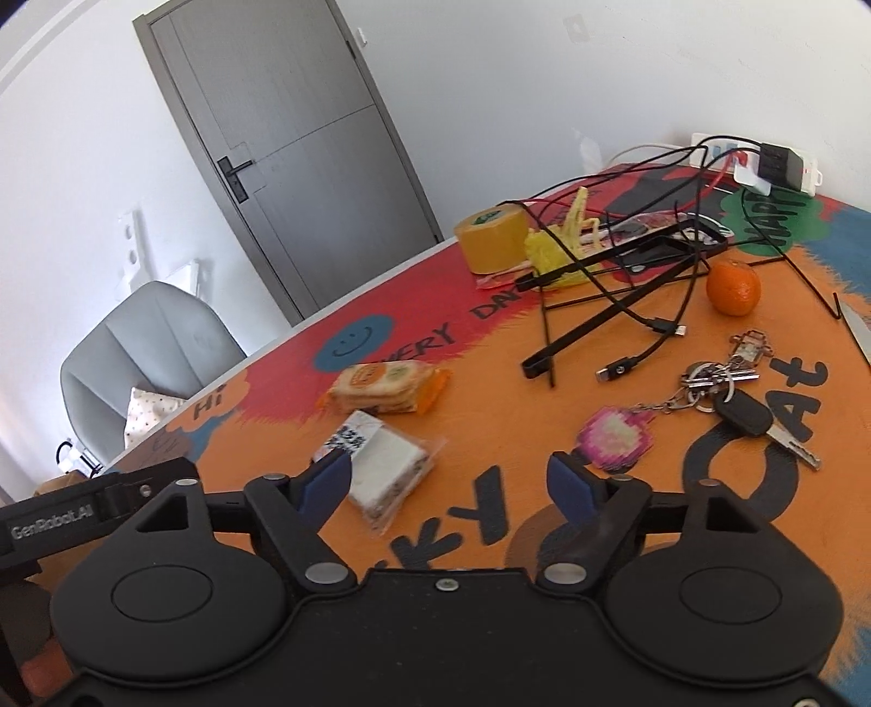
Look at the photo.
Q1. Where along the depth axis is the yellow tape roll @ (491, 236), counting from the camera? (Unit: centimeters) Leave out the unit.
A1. 39.4

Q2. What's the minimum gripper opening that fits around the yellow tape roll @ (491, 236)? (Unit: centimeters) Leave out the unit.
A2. 7.4

